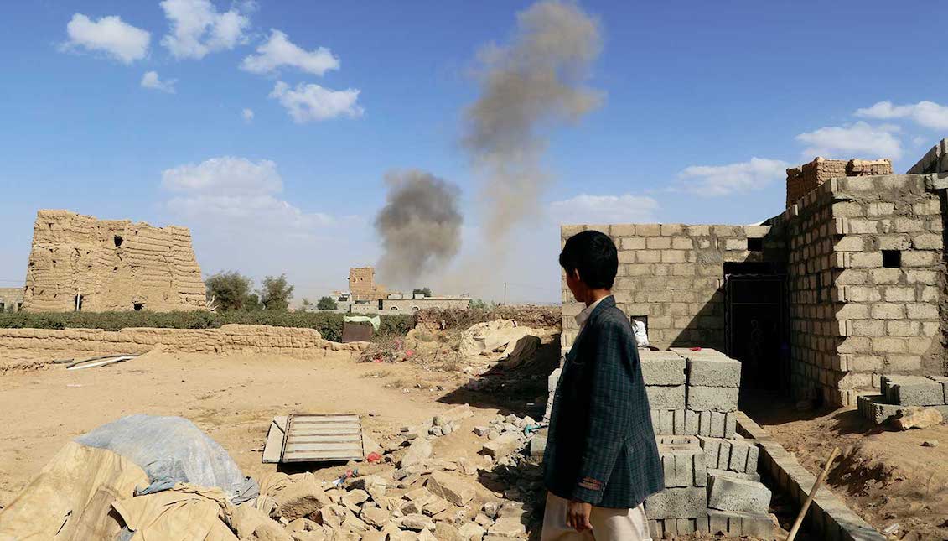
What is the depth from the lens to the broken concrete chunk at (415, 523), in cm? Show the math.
Edges: (400, 524), (434, 524)
Physical size parallel to the image plane ≈ 27.5 cm
Apparent size = 434 − 400 = 34 px
Focal length ≈ 590 px
Distance from the camera = focal length × physical size / apparent size = 590 × 27.5 / 34 = 477.2 cm
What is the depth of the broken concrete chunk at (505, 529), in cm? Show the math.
Edges: (484, 537), (526, 537)
Physical size parallel to the image plane ≈ 33.5 cm
Apparent size = 526 − 484 = 42 px
Distance from the camera = focal length × physical size / apparent size = 590 × 33.5 / 42 = 470.6 cm
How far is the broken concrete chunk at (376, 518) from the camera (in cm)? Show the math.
Edges: (360, 510), (388, 521)
Physical size parallel to the image plane ≈ 25.5 cm
Apparent size = √((388 − 360)² + (521 − 510)²) = 30 px
Distance from the camera = focal length × physical size / apparent size = 590 × 25.5 / 30 = 501.5 cm
